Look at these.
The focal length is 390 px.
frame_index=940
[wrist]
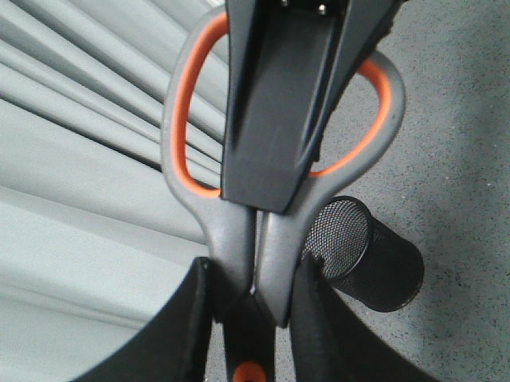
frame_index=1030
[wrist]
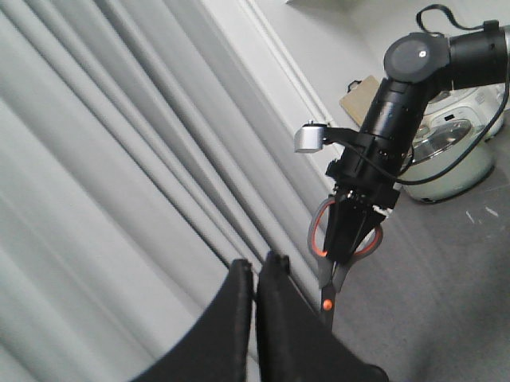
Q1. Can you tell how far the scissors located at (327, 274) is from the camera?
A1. I'd say 42.5 cm.

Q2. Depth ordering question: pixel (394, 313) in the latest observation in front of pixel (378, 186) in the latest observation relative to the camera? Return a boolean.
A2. false

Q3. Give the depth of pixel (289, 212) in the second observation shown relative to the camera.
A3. 100.6 cm from the camera.

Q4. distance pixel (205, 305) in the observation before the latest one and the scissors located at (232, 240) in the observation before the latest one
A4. About 2.5 cm.

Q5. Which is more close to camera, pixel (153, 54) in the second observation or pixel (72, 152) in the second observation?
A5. The closer one is pixel (72, 152) in the second observation.

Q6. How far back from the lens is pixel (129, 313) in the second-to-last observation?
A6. 53.9 cm from the camera.

